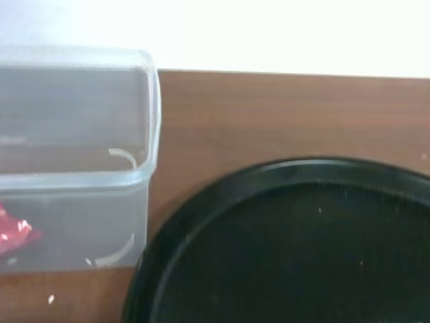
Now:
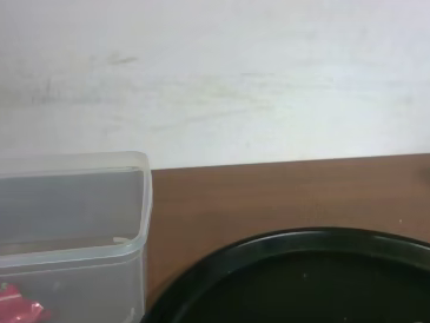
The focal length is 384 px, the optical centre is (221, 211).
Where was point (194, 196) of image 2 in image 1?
[200, 106]
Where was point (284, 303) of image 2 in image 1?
[297, 240]
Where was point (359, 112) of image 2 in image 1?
[395, 22]
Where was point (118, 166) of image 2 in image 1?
[117, 65]
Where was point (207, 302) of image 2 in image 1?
[214, 232]
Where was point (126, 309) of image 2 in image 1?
[128, 240]
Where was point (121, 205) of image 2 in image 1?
[120, 112]
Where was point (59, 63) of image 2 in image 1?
out of view
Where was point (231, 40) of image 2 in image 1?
out of view
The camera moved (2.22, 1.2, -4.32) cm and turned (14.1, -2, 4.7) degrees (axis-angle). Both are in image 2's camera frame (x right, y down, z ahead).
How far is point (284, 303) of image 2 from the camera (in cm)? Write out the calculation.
In image 1: (297, 240)
Lens distortion: small
With the camera's turn undone = (297, 240) rotated by (-14.1, 2, -4.7) degrees = (321, 332)
Parallax in x = 321 - 284 = 37 px
Pixels from centre = 321 - 221 = 100 px
Depth = (focal length × move right - pixels from centre × move ahead) / parallax = (384 × 2.22 - 100 × (-4.32)) / 37 = (852.48 - (-432)) / 37 = 1284.48 / 37 = 34.7 cm
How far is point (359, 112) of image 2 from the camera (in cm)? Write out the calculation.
In image 1: (395, 22)
Lens distortion: small
With the camera's turn undone = (395, 22) rotated by (-14.1, 2, -4.7) degrees = (384, 114)
Parallax in x = 384 - 359 = 25 px
Pixels from centre = 384 - 221 = 163 px
Depth = (focal length × move right - pixels from centre × move ahead) / parallax = (384 × 2.22 - 163 × (-4.32)) / 25 = (852.48 - (-704.16)) / 25 = 1556.64 / 25 = 62.3 cm
